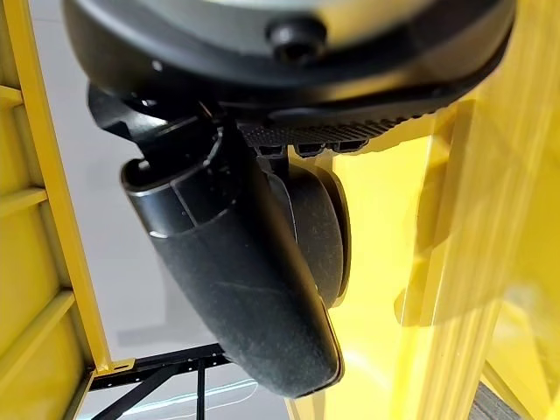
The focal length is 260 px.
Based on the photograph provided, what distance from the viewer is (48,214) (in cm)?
46.0

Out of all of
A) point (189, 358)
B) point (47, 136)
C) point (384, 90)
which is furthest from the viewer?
point (189, 358)

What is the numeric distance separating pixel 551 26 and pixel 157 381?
2.312ft

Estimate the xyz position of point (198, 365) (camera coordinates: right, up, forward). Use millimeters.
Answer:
(-184, -332, 597)

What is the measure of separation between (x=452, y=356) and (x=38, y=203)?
593 mm

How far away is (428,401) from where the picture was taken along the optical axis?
0.151 metres

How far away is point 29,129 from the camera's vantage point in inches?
16.75

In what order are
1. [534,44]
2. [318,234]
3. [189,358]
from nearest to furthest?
[534,44], [318,234], [189,358]

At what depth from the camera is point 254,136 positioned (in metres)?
0.074

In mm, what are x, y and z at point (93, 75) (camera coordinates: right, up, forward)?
(-35, 26, 49)

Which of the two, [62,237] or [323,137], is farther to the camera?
[62,237]

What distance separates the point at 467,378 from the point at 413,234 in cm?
8.9

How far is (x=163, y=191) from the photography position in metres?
0.053

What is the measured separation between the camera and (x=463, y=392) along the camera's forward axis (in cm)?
15.2

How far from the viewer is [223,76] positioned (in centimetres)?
4.6

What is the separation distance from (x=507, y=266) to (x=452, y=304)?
0.032 m

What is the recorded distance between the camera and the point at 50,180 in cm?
44.8

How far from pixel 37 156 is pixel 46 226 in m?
0.119

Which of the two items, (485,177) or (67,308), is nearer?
(485,177)

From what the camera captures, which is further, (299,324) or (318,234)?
(318,234)

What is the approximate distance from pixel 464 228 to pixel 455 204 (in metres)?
0.013

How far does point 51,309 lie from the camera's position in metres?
0.455

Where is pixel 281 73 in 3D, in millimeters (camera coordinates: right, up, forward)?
(0, 25, 47)
